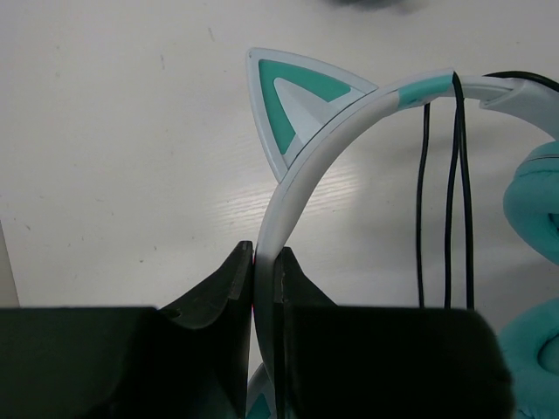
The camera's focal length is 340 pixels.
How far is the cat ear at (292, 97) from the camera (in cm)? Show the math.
Actual size ≈ 4.0 cm
Opposite edges: (249, 52), (321, 127)
Size in the image = √((321 − 249)² + (127 − 52)²) = 104 px
Depth = focal length × actual size ÷ size in the image = 340 × 4.0 ÷ 104 = 13.1 cm
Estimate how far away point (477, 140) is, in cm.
29.2
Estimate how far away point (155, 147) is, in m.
0.386
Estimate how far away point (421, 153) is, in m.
0.306
